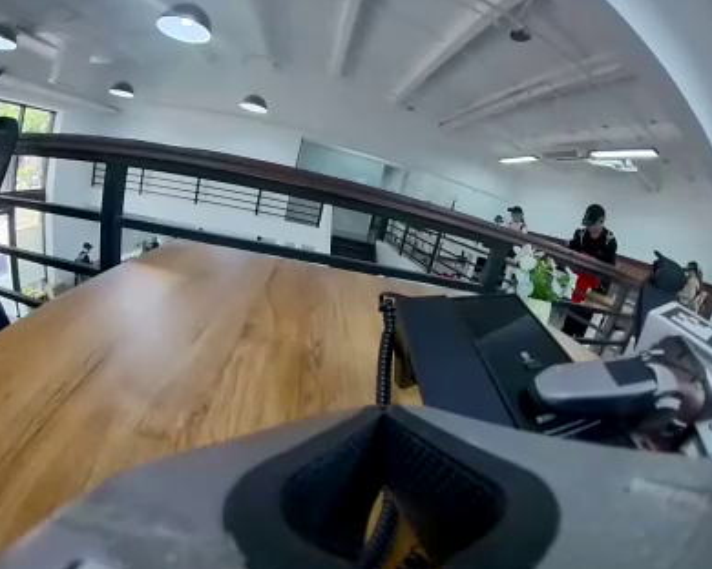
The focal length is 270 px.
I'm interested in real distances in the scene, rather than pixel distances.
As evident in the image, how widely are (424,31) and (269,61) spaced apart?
2715mm

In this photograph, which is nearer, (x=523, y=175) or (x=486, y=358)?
(x=486, y=358)

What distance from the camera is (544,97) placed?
10.227 ft

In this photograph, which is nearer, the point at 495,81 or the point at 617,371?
the point at 617,371

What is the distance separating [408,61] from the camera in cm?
365.1

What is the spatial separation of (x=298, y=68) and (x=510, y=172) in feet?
15.84

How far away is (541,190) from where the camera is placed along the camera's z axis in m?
4.93

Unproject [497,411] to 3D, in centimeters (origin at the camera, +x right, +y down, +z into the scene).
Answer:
(8.1, 7.5, 14.3)

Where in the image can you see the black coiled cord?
(384, 347)

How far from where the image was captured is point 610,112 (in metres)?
2.66

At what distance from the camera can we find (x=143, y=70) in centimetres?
344.5

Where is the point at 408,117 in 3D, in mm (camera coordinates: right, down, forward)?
(985, -3223, 4723)

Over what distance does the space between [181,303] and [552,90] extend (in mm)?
4657

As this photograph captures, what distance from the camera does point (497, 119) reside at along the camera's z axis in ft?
14.27

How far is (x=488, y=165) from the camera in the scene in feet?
16.95

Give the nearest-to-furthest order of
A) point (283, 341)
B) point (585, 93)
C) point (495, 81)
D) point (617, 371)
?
point (617, 371) < point (283, 341) < point (585, 93) < point (495, 81)

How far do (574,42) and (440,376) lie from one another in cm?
394.0

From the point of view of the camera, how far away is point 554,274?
558 mm
